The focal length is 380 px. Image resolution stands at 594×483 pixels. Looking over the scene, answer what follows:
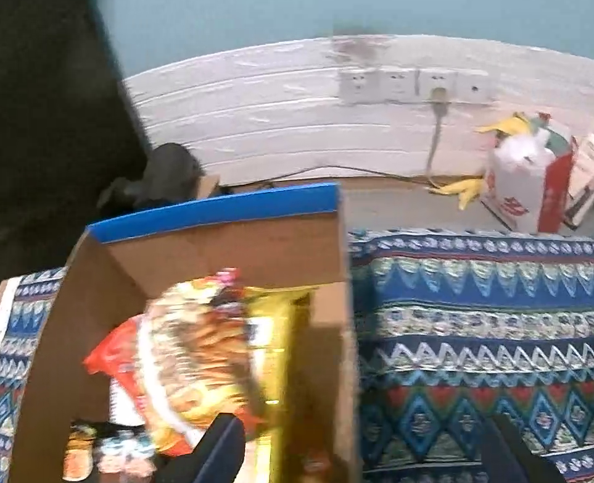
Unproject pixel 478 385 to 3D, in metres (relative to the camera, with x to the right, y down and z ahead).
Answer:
(0.134, 0.105, 0.243)

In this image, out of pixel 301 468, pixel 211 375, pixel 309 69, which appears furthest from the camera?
pixel 309 69

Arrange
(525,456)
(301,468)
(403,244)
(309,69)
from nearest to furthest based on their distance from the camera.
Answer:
(525,456) < (301,468) < (403,244) < (309,69)

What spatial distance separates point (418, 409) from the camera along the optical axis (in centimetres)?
22.9

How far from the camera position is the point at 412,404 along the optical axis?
23.2cm

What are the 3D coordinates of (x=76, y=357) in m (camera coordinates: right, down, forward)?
(-0.181, 0.081, 0.257)

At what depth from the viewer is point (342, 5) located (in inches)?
25.73

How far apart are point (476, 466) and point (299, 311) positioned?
162 millimetres

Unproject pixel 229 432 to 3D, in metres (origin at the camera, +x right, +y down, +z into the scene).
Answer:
(-0.020, 0.052, 0.095)

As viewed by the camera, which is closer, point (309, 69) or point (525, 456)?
point (525, 456)

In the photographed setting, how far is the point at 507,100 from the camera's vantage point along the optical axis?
0.733m

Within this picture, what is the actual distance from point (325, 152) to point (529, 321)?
0.723m

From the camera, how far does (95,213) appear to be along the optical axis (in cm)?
74.7

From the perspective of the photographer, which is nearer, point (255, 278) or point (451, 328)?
point (451, 328)

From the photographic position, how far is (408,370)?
25.1 cm

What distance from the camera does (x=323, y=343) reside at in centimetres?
29.4

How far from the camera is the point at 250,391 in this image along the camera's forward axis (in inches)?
6.26

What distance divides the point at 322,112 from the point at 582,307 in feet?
2.309

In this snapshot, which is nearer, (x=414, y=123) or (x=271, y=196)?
(x=271, y=196)

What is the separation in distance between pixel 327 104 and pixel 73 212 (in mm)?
588

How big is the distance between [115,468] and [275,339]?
12.0cm

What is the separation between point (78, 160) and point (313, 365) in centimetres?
67.0

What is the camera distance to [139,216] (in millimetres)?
286
